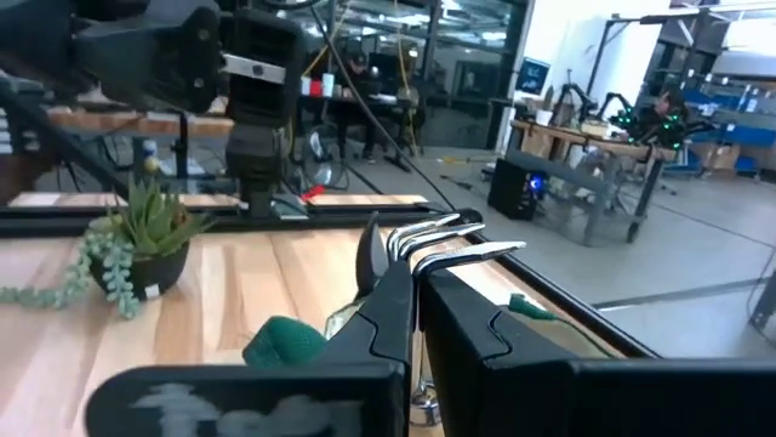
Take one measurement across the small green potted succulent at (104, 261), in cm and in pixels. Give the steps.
Real size ≈ 8.8 cm
Opposite edges: (83, 236), (140, 304)
Size in pixels = √((140 - 83)² + (304 - 236)²) = 89 px
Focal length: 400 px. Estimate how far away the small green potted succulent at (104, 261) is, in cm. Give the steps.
Distance = focal length · real size / size in pixels = 400 · 8.8 / 89 = 39.6 cm
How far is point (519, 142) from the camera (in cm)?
409.9
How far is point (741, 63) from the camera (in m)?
4.360
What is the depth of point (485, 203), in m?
3.859
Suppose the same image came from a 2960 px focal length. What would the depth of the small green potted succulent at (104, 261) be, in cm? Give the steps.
Distance = focal length · real size / size in pixels = 2960 · 8.8 / 89 = 292.7 cm
